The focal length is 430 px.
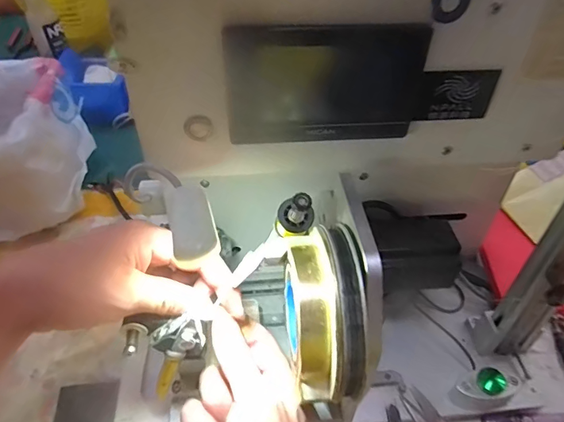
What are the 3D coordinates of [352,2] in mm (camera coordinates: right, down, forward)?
(44, -131, 270)

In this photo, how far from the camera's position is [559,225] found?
0.32m

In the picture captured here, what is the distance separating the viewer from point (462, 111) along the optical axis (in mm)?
330

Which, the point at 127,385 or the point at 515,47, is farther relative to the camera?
the point at 127,385

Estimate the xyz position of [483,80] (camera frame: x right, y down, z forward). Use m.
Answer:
(0.148, -0.096, 0.316)

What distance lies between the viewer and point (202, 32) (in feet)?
0.87

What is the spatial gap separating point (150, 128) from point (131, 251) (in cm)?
9.1

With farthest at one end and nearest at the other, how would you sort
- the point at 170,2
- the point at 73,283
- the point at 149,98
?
1. the point at 149,98
2. the point at 73,283
3. the point at 170,2

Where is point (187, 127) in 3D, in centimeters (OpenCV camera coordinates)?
(-6.8, -6.0, 30.9)

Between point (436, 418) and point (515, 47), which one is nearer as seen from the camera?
point (515, 47)

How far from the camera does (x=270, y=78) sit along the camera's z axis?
0.30 meters

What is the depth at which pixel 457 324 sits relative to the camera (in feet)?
1.49

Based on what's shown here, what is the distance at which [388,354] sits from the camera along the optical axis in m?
0.42

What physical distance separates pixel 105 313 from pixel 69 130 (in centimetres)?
42.4

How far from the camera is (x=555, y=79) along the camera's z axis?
0.33 meters

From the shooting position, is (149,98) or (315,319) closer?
(315,319)

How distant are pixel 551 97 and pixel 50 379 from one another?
1.672 feet

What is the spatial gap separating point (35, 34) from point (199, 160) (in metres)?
0.69

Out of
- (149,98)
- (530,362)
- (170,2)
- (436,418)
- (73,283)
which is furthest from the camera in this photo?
(530,362)

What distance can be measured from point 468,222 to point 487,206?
26mm

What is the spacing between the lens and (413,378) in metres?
0.41

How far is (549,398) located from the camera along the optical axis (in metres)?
0.41

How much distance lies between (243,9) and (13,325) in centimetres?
23.5
